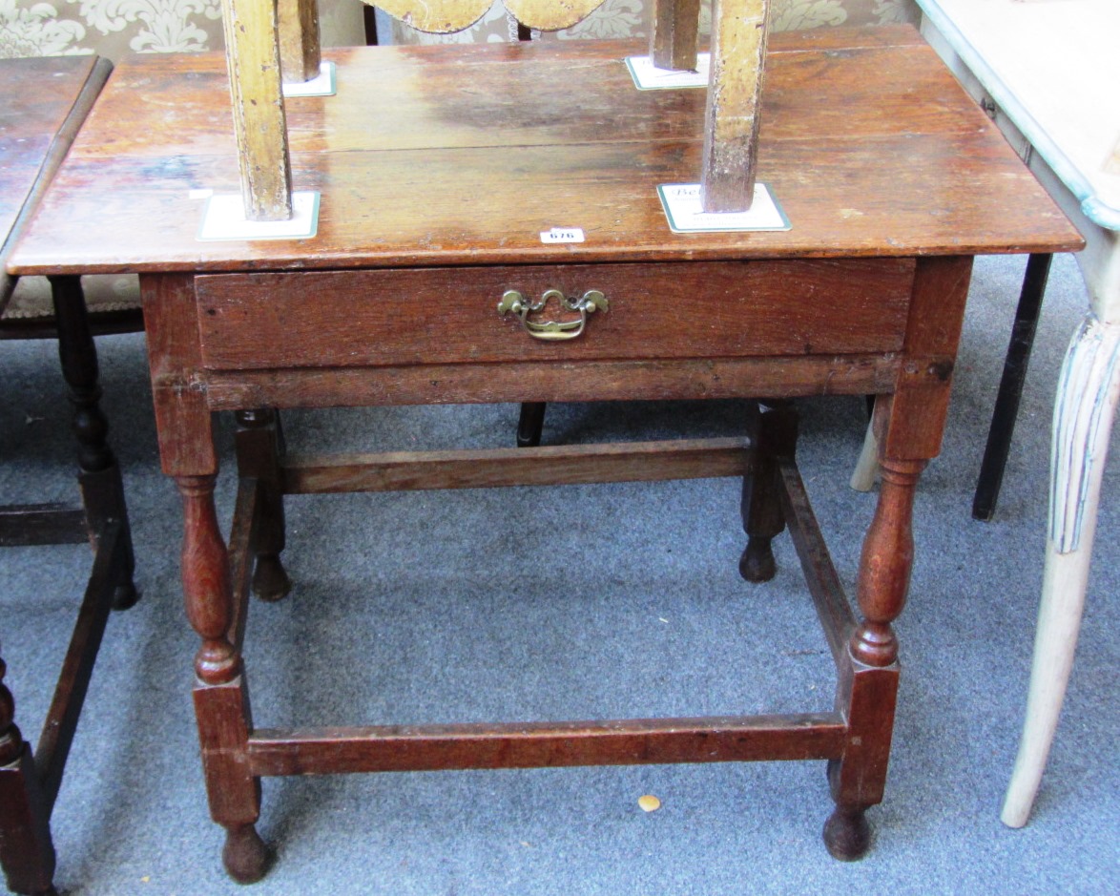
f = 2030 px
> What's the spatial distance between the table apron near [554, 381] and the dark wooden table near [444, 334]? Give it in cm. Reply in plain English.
Measured in 3D, the distance from the table apron near [554, 381] to the dark wooden table near [444, 334] is 10.5 cm.
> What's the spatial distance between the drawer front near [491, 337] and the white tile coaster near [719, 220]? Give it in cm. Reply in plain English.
Measured in 3D, the distance from the drawer front near [491, 337] to the white tile coaster near [719, 220] is 21.0 cm.
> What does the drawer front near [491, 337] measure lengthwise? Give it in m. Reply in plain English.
At its longest, the drawer front near [491, 337] measures roughly 0.579 m.
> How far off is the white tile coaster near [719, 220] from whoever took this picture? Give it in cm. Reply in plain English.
The camera sees the white tile coaster near [719, 220] at a depth of 167.2 cm.
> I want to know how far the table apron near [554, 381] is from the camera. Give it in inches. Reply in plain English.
The table apron near [554, 381] sits 67.2 in from the camera.
